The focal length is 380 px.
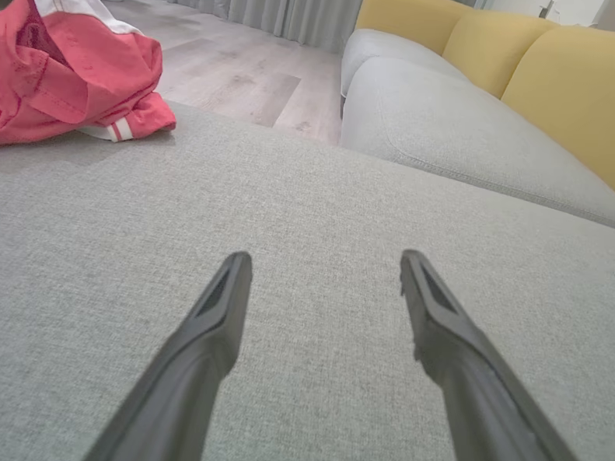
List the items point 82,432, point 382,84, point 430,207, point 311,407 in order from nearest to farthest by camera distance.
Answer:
point 82,432, point 311,407, point 430,207, point 382,84

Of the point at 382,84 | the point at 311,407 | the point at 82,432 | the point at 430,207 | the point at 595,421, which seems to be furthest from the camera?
the point at 382,84

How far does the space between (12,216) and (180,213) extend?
0.313ft

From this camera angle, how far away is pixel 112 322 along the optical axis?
0.187 metres

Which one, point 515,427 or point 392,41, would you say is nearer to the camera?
point 515,427

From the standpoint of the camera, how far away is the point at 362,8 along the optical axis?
2629 millimetres

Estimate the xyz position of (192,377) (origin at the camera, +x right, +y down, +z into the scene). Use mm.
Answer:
(-21, 27, 69)

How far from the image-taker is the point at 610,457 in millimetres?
187

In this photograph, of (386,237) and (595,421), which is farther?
(386,237)

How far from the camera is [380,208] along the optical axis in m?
0.332

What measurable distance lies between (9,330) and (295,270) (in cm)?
14.6

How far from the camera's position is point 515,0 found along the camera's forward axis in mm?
2406

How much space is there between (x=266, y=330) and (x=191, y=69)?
6.509 ft

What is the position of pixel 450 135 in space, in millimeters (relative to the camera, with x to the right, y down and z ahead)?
(272, -181, 709)

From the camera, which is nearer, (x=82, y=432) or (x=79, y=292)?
(x=82, y=432)

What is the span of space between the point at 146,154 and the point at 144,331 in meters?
0.183

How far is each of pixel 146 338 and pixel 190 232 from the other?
0.270ft

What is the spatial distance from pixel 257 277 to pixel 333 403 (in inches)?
3.34

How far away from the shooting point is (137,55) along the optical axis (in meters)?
0.328

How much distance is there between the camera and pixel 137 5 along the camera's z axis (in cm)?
290.0

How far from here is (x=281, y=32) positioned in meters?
3.523

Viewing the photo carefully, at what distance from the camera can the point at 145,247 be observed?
229mm

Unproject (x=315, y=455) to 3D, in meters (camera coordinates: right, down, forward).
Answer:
(0.003, 0.097, 0.162)
